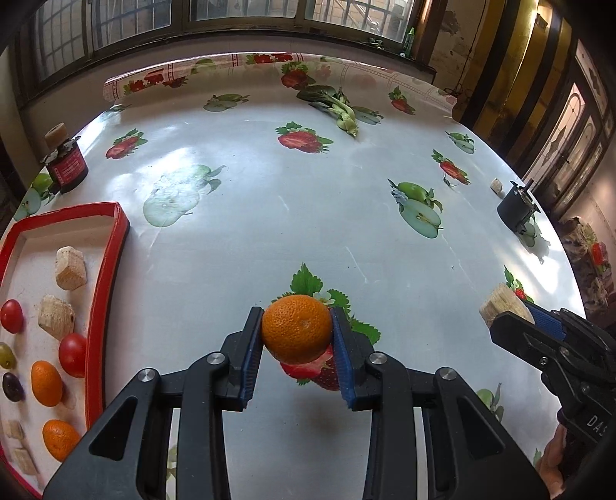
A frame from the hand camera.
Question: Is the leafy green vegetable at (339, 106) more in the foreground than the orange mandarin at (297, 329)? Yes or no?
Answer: No.

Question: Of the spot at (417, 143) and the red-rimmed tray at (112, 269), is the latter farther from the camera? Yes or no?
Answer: No.

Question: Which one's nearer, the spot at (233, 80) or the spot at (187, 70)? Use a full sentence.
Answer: Checking the spot at (233, 80) against the spot at (187, 70), the one with less depth is the spot at (187, 70).

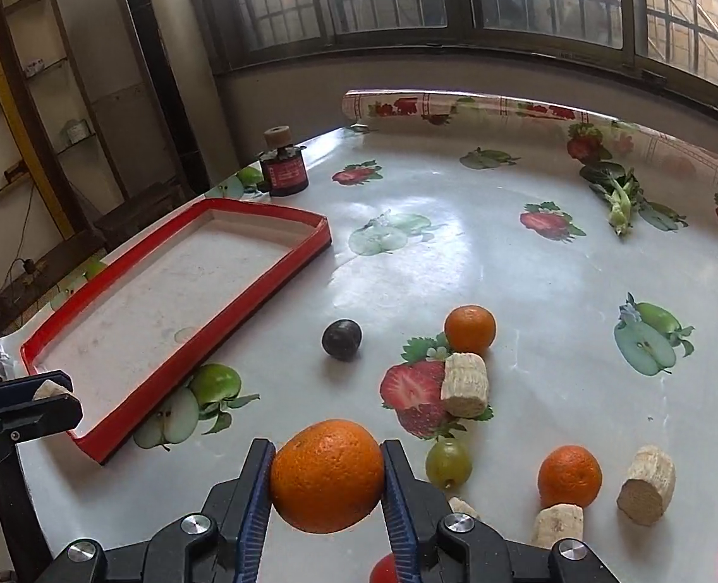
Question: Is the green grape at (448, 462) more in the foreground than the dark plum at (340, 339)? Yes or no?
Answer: Yes.

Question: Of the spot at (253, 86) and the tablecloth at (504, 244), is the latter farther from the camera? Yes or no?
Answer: No.

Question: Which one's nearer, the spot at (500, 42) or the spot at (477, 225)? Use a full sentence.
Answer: Checking the spot at (500, 42) against the spot at (477, 225), the one with less depth is the spot at (477, 225).

